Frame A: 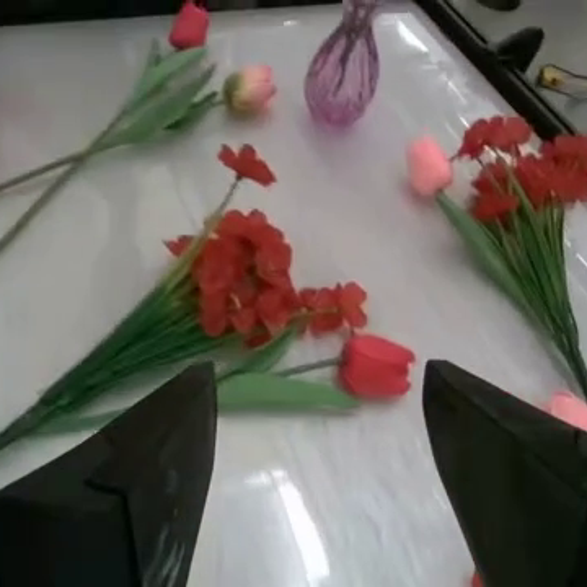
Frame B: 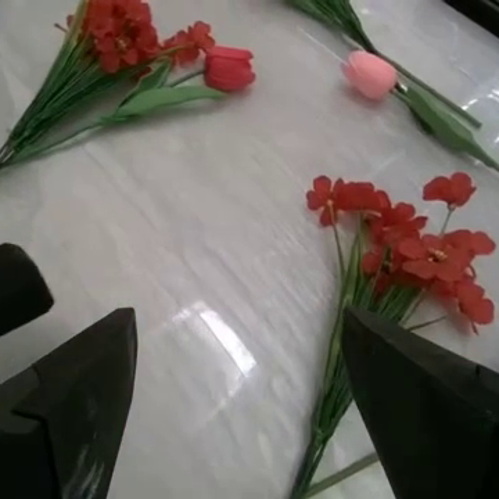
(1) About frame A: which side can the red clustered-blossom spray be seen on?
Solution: Right.
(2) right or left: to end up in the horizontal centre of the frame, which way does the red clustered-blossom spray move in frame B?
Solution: Left.
